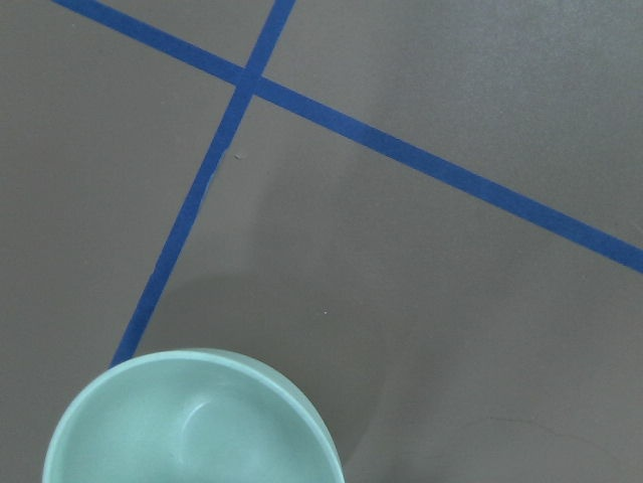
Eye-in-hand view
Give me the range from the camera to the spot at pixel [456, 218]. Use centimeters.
approximately 22.8 centimeters
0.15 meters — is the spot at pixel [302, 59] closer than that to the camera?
no
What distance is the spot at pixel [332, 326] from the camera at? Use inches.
approximately 9.4 inches
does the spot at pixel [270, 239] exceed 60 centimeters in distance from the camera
no
